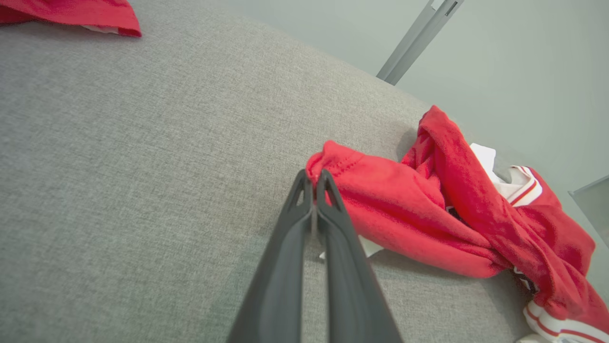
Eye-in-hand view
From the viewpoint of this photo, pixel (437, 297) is 17.3cm away.
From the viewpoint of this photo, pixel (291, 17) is 60.0cm away.
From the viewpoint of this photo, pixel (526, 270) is 17.5cm away.
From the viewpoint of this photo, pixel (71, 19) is 16.8cm away.
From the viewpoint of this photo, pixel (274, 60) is 27.4cm away.
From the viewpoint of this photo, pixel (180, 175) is 14.9cm away.
